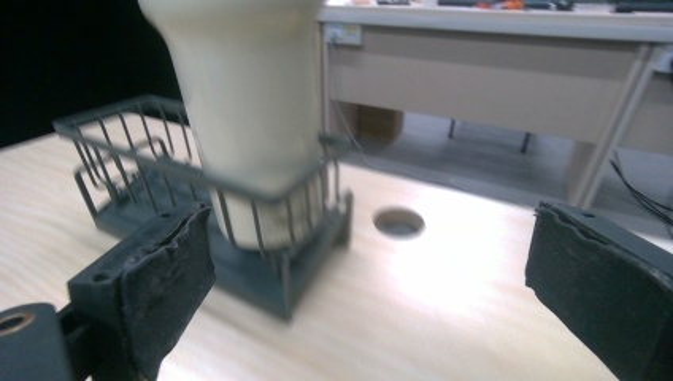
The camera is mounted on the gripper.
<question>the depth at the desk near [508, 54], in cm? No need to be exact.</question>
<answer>127 cm</answer>
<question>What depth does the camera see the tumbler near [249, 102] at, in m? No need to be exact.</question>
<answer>0.18 m</answer>
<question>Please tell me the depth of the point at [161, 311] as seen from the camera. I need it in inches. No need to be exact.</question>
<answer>3 in</answer>
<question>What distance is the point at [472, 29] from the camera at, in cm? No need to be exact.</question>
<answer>126 cm</answer>
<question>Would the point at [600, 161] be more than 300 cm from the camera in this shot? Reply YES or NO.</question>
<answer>NO</answer>
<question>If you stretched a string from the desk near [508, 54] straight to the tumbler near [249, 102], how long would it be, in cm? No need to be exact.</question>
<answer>136 cm</answer>
